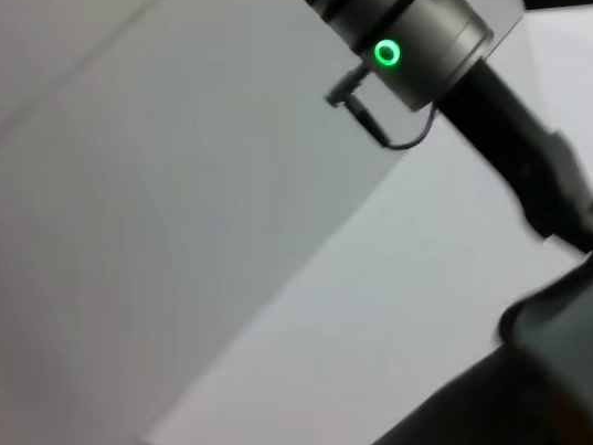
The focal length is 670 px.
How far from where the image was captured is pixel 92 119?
657 mm

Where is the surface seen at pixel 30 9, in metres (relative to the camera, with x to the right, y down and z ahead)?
(-0.238, -0.191, 0.606)

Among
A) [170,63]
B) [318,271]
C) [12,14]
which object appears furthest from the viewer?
[318,271]

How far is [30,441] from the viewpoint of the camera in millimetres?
682

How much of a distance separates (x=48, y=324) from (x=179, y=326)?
0.144 metres

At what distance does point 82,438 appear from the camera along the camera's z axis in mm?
714

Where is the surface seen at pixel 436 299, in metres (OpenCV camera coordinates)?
(0.149, 0.082, 0.712)

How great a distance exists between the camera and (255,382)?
749mm

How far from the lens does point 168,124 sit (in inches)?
27.68

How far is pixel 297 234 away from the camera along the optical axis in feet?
2.715

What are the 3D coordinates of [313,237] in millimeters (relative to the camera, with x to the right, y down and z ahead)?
(21, 20, 842)

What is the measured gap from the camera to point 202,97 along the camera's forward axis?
0.719 metres

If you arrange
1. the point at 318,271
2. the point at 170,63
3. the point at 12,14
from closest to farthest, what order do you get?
1. the point at 12,14
2. the point at 170,63
3. the point at 318,271

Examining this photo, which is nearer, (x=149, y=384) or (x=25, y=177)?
(x=25, y=177)

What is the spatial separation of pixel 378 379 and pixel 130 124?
36.0 centimetres

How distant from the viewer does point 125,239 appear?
2.295 feet

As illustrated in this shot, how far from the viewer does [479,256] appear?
2.373ft

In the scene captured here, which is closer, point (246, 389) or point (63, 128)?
point (63, 128)

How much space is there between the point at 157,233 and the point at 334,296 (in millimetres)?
218

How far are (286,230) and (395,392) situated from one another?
9.76 inches

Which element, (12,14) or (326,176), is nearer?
(12,14)

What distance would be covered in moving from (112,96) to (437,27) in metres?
0.421

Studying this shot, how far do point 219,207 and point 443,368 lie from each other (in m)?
0.299
